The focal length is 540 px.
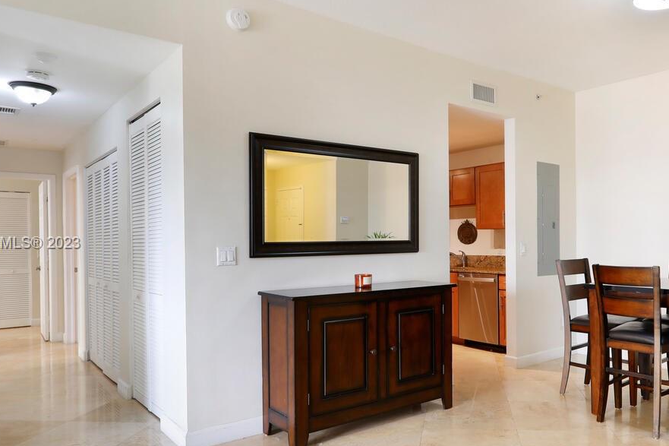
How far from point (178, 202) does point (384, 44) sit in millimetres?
1825

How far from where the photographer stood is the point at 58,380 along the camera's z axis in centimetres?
502

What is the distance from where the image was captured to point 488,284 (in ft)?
17.5

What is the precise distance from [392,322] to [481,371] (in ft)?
5.52

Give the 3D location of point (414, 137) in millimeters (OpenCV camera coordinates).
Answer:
(613, -635, 4014)

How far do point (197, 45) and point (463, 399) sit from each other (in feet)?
9.51

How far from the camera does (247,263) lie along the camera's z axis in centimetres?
335

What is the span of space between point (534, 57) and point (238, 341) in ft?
10.4

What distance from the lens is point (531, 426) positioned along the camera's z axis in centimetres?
313

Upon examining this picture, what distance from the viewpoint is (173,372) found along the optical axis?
3386 mm

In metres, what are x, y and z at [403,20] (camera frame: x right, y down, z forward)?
(0.48, -1.37, 3.66)

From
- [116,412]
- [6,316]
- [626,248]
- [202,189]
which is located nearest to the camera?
[202,189]

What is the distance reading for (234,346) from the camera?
329cm

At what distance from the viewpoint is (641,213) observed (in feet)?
15.1

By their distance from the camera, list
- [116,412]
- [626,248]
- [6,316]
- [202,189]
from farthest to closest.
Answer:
[6,316], [626,248], [116,412], [202,189]

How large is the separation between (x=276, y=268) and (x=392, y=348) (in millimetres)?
881

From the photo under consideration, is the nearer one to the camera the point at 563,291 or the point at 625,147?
the point at 563,291

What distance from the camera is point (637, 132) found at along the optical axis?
4.66 meters

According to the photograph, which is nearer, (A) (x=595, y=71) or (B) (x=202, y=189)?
(B) (x=202, y=189)

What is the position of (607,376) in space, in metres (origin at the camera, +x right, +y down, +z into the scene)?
(1.72, 0.97, 3.14)

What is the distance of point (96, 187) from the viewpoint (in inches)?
208

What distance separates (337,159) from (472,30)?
1.34 m

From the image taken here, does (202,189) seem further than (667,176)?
No
